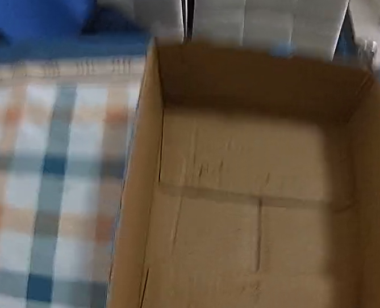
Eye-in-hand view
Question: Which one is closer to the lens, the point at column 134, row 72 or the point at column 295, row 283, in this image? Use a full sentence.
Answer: Weighing the point at column 134, row 72 against the point at column 295, row 283 for camera distance, the nearer is the point at column 295, row 283.

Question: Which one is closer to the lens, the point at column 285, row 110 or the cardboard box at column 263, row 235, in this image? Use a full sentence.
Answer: Weighing the point at column 285, row 110 against the cardboard box at column 263, row 235 for camera distance, the nearer is the cardboard box at column 263, row 235.

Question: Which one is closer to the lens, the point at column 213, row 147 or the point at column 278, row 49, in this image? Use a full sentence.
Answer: Weighing the point at column 213, row 147 against the point at column 278, row 49 for camera distance, the nearer is the point at column 278, row 49.

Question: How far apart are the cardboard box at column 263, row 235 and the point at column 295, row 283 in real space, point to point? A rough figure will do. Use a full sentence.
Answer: distance from the cardboard box at column 263, row 235 to the point at column 295, row 283 is roughly 0.06 m

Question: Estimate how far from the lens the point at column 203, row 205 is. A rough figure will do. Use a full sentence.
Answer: In this image, the depth of the point at column 203, row 205 is roughly 0.38 m.

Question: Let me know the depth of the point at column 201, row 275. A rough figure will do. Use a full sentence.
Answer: The depth at the point at column 201, row 275 is 0.34 m.

